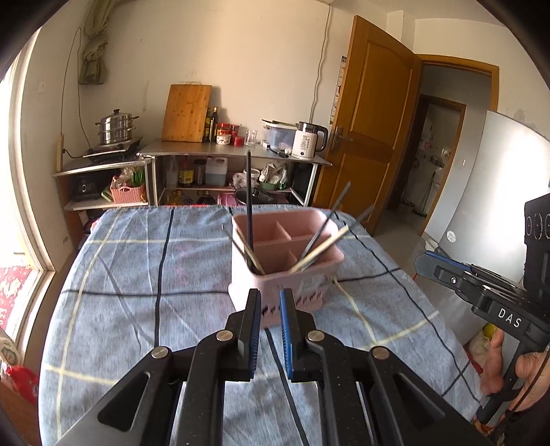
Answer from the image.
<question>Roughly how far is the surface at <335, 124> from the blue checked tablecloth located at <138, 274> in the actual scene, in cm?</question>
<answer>144.4</answer>
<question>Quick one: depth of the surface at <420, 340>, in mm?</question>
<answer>297</answer>
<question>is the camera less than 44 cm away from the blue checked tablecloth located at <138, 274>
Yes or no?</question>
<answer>Yes</answer>
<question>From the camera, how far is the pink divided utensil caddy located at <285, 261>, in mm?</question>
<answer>301</answer>
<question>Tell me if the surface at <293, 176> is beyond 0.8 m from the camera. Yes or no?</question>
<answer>Yes</answer>
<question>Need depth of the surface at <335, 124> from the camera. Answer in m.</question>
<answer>1.261</answer>
